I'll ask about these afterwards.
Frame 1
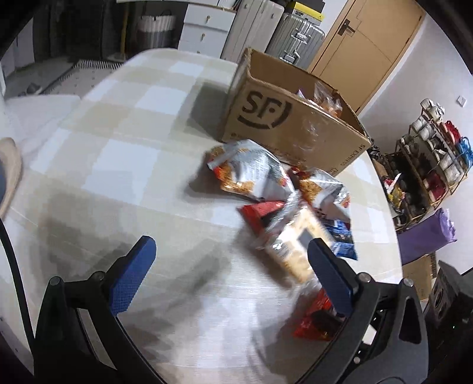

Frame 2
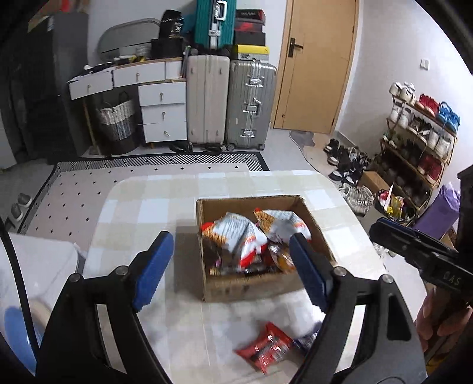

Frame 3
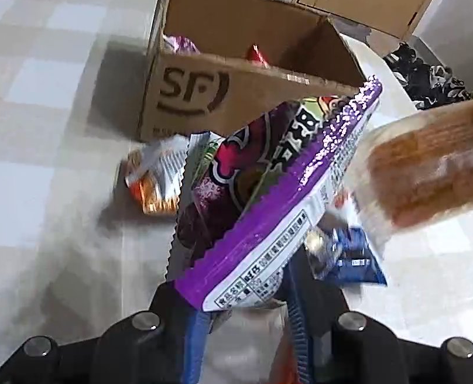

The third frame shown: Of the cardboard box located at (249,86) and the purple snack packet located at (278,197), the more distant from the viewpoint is the cardboard box.
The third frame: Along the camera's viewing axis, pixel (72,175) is 272 mm out.
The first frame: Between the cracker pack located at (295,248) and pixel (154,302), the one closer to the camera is pixel (154,302).
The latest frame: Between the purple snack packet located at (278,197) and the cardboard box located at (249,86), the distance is 202 mm.
